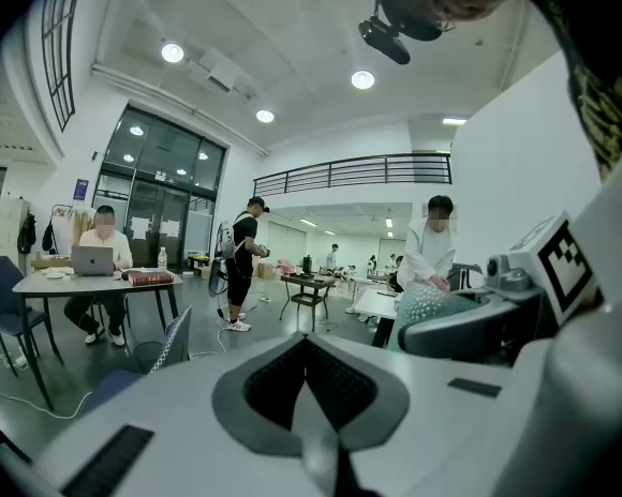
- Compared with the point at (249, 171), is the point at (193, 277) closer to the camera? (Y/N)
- Y
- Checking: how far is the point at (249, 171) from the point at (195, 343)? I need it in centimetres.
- 609 centimetres
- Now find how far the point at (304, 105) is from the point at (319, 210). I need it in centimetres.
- 324 centimetres
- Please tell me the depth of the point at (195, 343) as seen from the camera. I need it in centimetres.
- 128 centimetres
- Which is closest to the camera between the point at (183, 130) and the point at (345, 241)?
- the point at (183, 130)
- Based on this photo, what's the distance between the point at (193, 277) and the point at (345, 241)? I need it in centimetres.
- 618 centimetres
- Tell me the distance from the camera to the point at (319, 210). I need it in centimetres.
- 518 centimetres
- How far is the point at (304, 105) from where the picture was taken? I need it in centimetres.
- 382 centimetres
